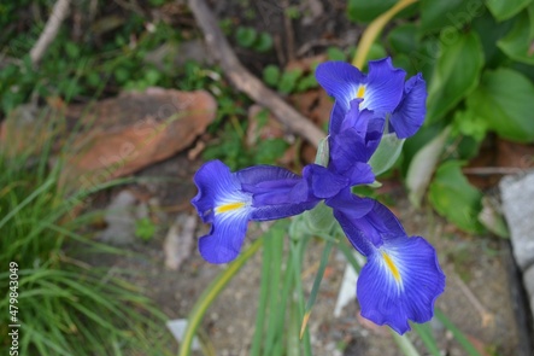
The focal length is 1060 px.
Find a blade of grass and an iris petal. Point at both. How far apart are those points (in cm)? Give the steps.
Blade of grass: pixel (316, 286), depth ≈ 42.6 cm
Iris petal: pixel (393, 269), depth ≈ 38.6 cm
Offset across the image ≈ 2.9 cm
Depth offset = 42.6 - 38.6 = 4.0 cm
Distance = √(offset across the image² + depth offset²) = √(2.9² + 4.0²) = 4.9 cm
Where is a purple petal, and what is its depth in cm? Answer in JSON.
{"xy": [221, 211], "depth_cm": 39.8}
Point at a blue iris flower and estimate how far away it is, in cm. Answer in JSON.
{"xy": [348, 167], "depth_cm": 38.2}
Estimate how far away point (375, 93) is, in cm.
41.1
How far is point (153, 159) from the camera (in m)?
0.726
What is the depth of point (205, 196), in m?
0.395
